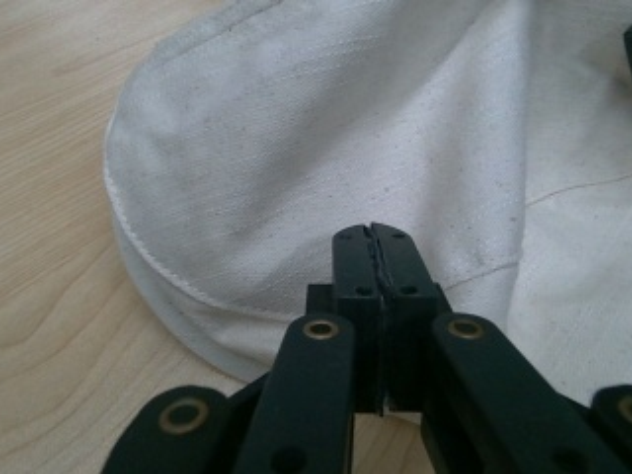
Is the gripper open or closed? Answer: The gripper is closed.
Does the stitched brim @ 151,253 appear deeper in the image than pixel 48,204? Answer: nope
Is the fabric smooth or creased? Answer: Creased, with soft folds
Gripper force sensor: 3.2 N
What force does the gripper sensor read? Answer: 3.2 N
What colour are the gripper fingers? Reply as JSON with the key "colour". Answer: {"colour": "black"}
